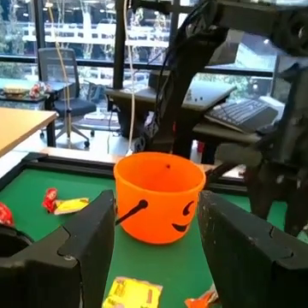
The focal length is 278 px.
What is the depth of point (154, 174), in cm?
62.7
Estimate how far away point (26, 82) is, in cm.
228.8
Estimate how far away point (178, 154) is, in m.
1.145
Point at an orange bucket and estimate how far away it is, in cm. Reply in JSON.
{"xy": [158, 192], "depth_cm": 46.5}
